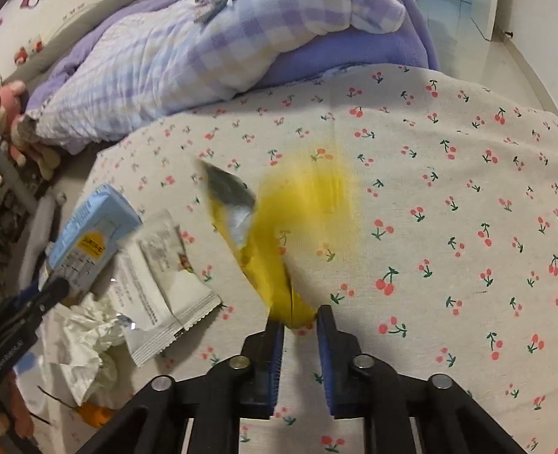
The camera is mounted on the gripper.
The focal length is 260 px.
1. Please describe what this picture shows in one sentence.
A black gripper holds a partly blurred yellow wrapper above a white sheet with a red cherry pattern, with other packaging and crumpled material lying to the left and checked bedding behind.
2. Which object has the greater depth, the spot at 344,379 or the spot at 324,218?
The spot at 324,218
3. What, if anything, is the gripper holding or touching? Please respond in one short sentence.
The gripper is holding a yellow wrapper between its fingertips.
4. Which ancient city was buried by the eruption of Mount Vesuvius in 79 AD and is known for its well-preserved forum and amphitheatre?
Pompeii
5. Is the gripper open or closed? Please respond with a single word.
Closed
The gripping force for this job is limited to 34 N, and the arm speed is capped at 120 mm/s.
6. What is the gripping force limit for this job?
34 N
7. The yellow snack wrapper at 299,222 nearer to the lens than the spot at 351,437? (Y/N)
N
